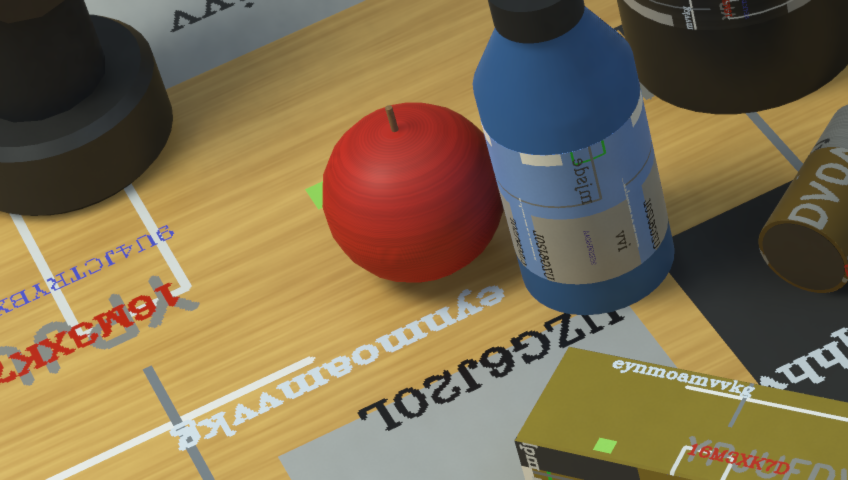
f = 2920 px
> For this image, determine the depth of the bottle at (572, 156).
94.8 cm.
> Find the depth of the spot at pixel (371, 66).
112.1 cm.
> So how far away from us is the spot at pixel (544, 409) in this picture?
91.7 cm.
> how far away is the spot at pixel (775, 17) from the camera in this shot
102.8 cm.
> What distance is the spot at pixel (576, 242) from the camera at?
97.4 cm.
